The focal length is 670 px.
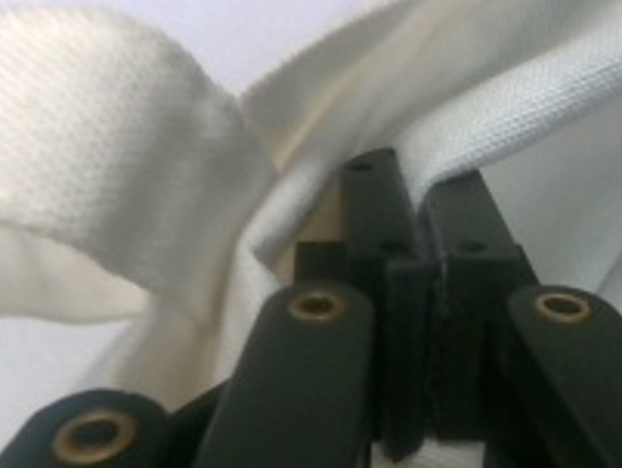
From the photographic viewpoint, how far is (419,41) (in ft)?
0.404

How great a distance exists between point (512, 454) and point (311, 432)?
35 mm

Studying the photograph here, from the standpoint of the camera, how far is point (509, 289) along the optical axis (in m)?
0.084

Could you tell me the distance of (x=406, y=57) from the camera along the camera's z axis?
123mm

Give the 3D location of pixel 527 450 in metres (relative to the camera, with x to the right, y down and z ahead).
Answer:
(0.026, 0.026, 0.078)

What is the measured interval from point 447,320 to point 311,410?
0.029 m

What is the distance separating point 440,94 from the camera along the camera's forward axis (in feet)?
0.404

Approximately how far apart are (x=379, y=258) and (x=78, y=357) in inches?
4.27

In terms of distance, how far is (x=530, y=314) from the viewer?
7.7 centimetres

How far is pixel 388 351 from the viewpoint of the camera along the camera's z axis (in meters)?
0.087

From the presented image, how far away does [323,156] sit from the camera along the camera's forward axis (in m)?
0.121

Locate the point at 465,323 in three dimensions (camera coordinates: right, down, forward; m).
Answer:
(0.020, 0.012, 0.085)

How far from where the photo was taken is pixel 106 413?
6.8 centimetres

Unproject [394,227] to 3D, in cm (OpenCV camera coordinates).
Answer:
(1.2, -0.1, 9.2)

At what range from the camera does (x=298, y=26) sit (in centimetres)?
20.8
